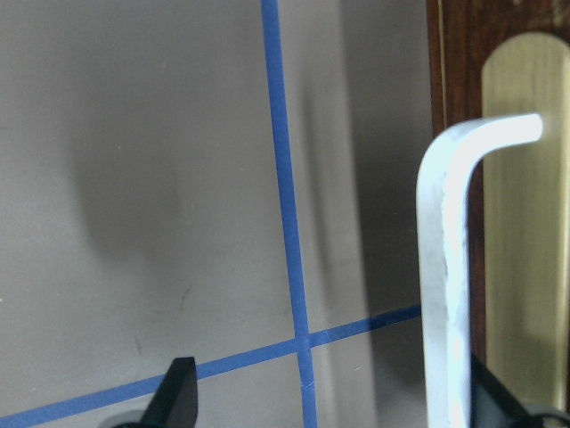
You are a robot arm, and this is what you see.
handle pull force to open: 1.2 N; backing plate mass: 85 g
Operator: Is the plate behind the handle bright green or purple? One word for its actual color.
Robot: Yellowish
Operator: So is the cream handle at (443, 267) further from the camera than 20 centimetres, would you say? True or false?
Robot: false
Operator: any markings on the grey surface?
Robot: Yes, blue lines that cross each other.
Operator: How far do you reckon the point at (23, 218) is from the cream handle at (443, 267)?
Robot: 19.9 centimetres
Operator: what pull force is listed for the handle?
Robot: 1.2 N
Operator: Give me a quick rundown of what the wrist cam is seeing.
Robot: A pale curved handle on a yellowish backing plate, fixed to a dark brown surface, fills the right side. The rest is a plain grey surface crossed by blue lines, with soft shadows on it. Dark gripper parts show along the bottom edge.
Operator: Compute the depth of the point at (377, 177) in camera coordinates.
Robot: 27.6 centimetres
